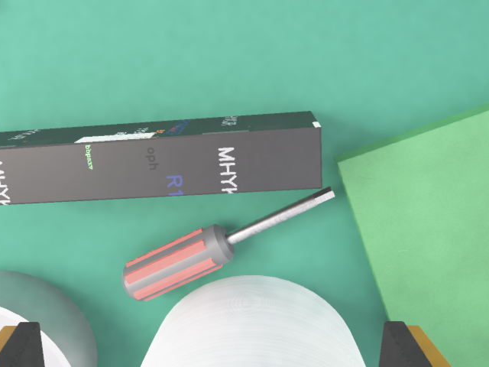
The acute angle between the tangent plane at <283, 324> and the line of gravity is 2°.
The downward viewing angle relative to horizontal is 73°.
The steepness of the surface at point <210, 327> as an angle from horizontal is 88°.
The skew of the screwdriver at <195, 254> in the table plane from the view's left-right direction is 27°.
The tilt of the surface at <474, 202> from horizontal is 0°.
